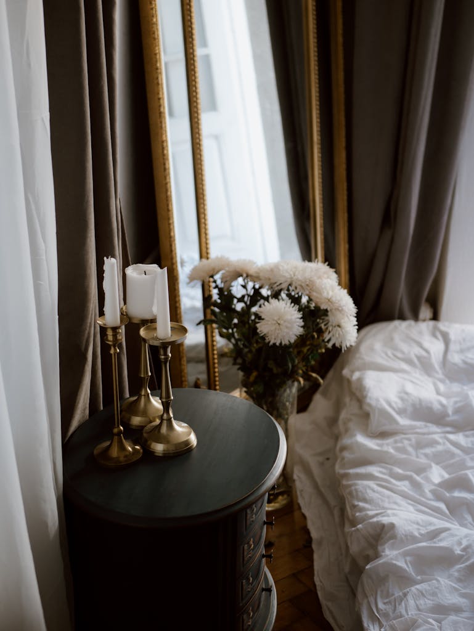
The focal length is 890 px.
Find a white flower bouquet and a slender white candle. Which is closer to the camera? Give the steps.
White flower bouquet: at (277, 319), depth ~ 183.3 cm
Slender white candle: at (162, 305), depth ~ 142.8 cm
Depths: 142.8 < 183.3
Closer to the camera: slender white candle
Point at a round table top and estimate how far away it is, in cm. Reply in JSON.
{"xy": [184, 477], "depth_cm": 148.3}
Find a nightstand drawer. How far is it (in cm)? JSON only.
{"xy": [251, 580], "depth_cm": 159.8}
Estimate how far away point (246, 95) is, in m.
2.14
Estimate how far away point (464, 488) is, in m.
1.78
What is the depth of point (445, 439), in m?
1.97
